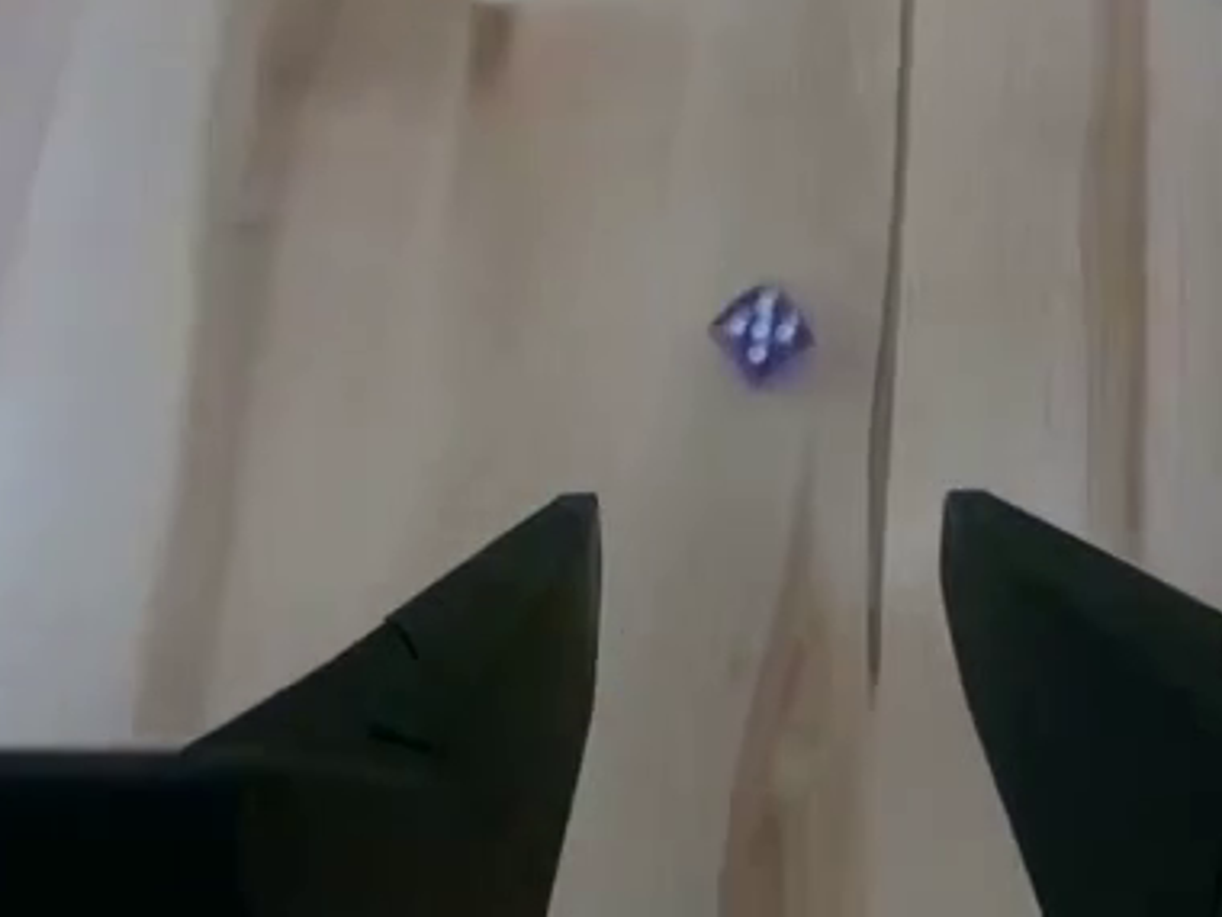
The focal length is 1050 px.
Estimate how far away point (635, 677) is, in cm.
17.9
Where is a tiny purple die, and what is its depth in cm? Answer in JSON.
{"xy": [763, 336], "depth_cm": 18.8}
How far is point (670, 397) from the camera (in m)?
0.189
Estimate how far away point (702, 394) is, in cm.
18.8
